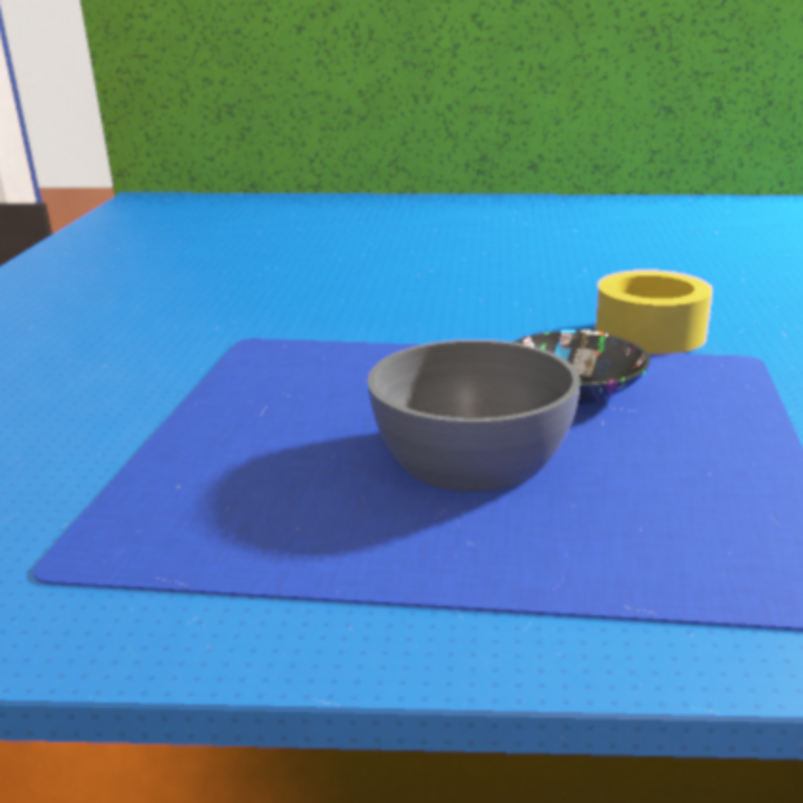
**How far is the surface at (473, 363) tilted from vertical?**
Around 9°

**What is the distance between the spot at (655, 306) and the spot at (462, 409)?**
Around 0.233 meters

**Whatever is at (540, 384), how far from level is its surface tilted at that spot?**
Around 77°

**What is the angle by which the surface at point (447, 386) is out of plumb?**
Around 19°

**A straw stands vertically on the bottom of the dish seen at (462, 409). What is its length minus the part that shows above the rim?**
Around 0.057 meters

